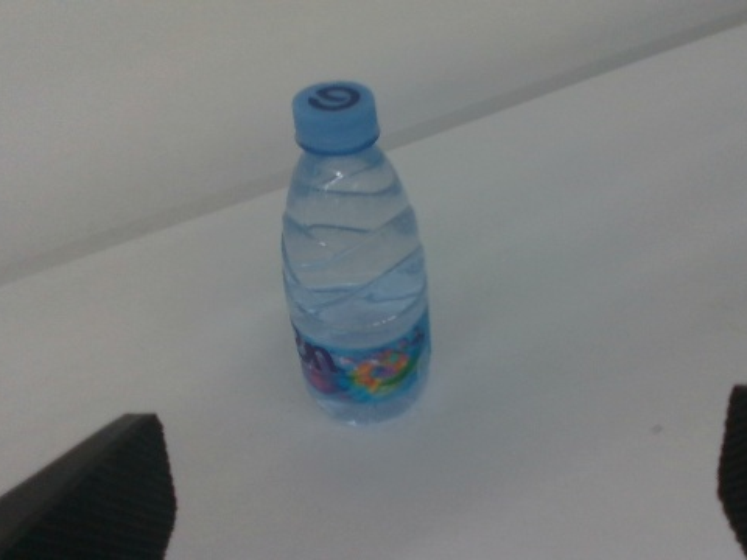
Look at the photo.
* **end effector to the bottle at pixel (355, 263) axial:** 176 millimeters
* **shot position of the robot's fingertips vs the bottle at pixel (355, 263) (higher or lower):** lower
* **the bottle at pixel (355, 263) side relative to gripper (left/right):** left
